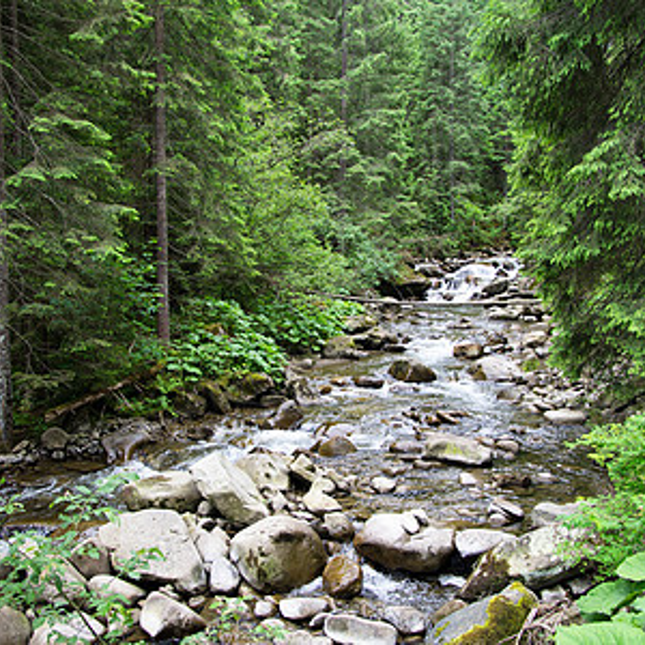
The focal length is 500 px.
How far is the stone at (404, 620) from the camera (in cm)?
416.0
